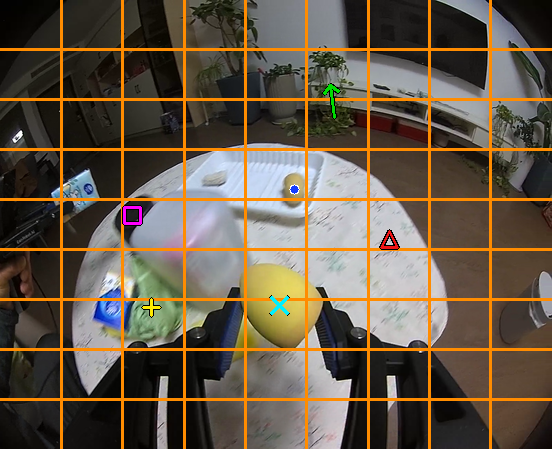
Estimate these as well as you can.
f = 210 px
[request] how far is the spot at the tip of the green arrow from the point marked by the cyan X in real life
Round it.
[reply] roughly 181 cm
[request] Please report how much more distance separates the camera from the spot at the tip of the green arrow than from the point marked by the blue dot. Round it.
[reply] roughly 96 cm
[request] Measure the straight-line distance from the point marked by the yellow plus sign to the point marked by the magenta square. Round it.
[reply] roughly 13 cm
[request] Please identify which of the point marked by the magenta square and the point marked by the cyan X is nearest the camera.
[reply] the point marked by the cyan X
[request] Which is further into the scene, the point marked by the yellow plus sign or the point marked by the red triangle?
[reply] the point marked by the red triangle
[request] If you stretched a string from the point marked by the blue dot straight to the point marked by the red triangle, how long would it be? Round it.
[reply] roughly 18 cm
